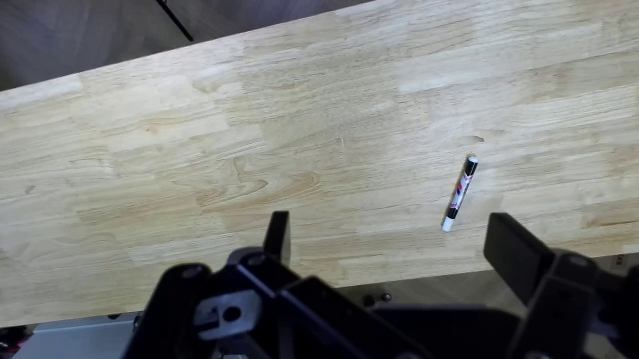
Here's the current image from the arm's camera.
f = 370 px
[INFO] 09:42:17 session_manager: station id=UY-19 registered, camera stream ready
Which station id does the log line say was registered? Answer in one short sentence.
The registered station id is UY-19.
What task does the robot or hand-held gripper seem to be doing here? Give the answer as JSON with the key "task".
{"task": "probably getting ready to pick up the marker from the table"}
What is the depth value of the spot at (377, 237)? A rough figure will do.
70 cm
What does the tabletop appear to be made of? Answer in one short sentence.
The tabletop appears to be made of light-coloured wood.
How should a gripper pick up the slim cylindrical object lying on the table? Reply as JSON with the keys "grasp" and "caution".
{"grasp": "close the fingers across its narrow width, near the middle", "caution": "grip gently and steadily so it does not roll away"}
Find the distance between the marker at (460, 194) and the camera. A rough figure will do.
63 cm
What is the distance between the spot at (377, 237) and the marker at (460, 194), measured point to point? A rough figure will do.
17 cm
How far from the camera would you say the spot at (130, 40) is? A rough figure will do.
138 cm
